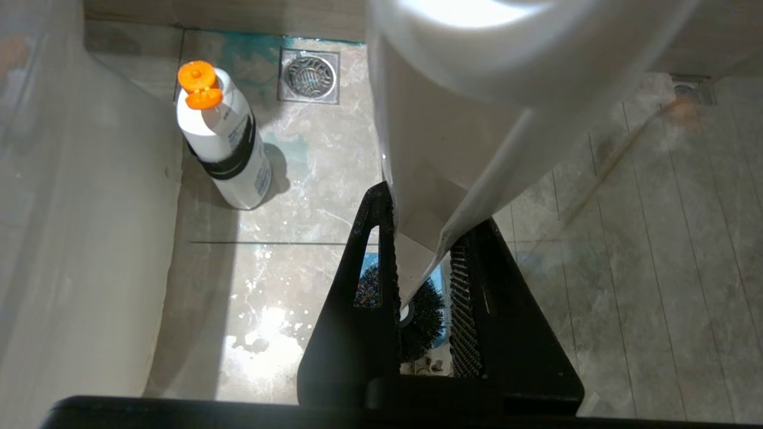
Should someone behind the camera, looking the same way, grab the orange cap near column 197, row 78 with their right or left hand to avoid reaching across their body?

left

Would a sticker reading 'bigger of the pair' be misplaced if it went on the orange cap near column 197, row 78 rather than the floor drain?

yes

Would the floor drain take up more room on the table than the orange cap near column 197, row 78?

yes

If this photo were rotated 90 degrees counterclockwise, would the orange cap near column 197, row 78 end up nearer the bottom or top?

bottom

